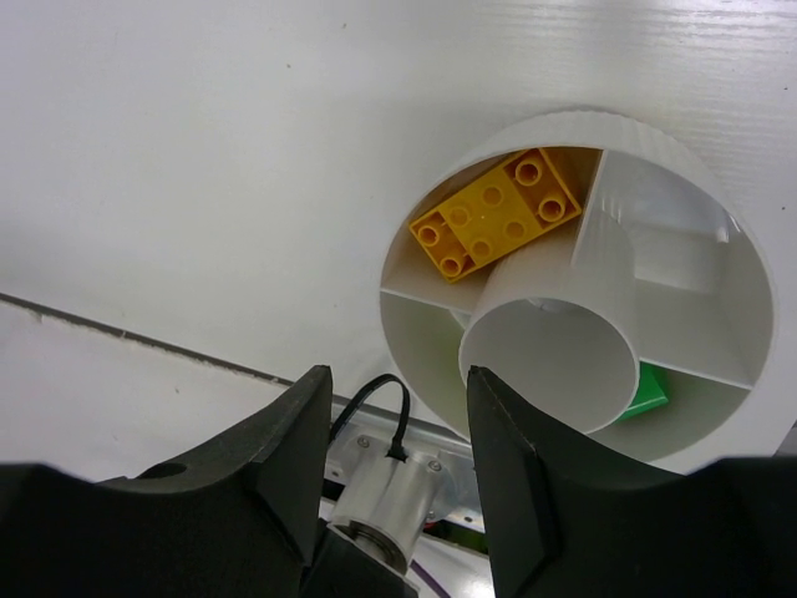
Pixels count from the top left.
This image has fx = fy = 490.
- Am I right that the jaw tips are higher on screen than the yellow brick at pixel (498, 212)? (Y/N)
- N.
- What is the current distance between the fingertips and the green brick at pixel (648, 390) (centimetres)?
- The fingertips are 13 cm from the green brick at pixel (648, 390).
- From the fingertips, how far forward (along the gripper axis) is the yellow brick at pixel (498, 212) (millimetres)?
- 72 mm in the pointing direction.
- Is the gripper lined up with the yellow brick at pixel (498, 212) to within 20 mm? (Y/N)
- N
